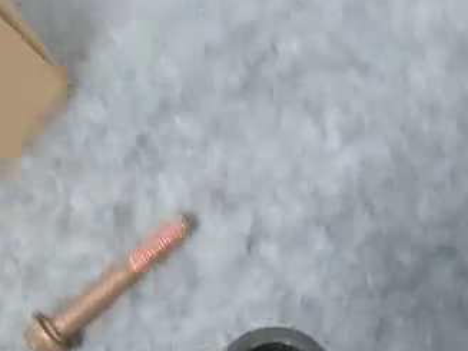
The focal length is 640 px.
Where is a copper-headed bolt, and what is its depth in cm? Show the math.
Location: (49, 335)
Edge pixels: (29, 348), (175, 247)
Size in the image = sqrt((175 - 29)**2 + (348 - 247)**2) = 178 px
True size ~ 6.5 cm
Depth = focal length * true size / size in the image = 640 * 6.5 / 178 = 23.4 cm
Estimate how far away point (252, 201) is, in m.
0.254
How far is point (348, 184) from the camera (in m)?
0.246
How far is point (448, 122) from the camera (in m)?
0.243
